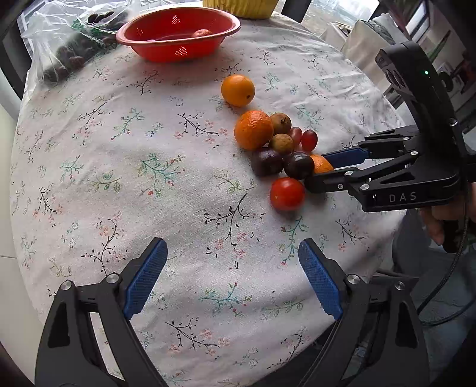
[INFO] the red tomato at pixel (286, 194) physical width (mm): 31
